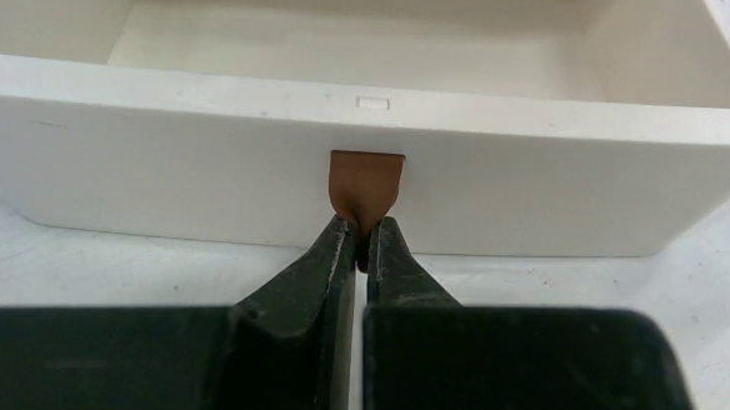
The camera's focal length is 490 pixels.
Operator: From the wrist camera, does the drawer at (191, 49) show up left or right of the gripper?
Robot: left
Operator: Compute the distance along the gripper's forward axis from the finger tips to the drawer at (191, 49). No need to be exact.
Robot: 11 centimeters
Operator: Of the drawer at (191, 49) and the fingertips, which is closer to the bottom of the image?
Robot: the fingertips
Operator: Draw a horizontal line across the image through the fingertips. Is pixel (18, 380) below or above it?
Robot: below
